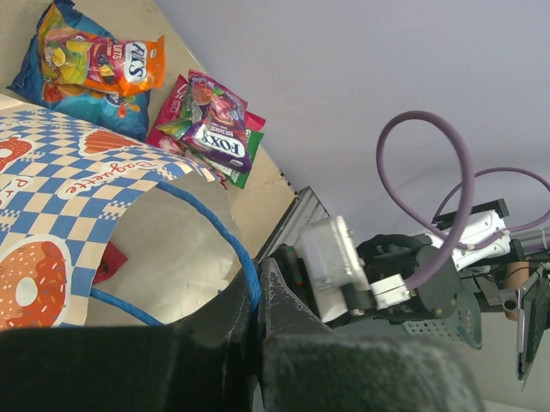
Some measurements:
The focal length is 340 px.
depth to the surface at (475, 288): 93cm
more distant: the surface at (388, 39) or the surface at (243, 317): the surface at (388, 39)
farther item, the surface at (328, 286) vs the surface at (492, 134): the surface at (492, 134)
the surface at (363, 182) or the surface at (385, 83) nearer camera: the surface at (385, 83)
